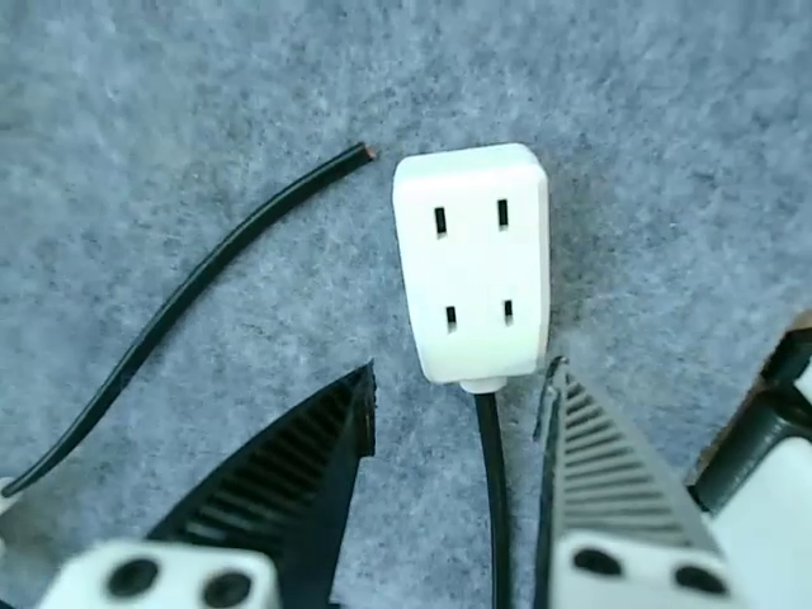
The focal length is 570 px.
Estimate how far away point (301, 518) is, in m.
0.09
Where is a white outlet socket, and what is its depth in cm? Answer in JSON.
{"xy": [472, 260], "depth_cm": 11.2}
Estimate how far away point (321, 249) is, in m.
0.13
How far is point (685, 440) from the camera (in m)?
0.15
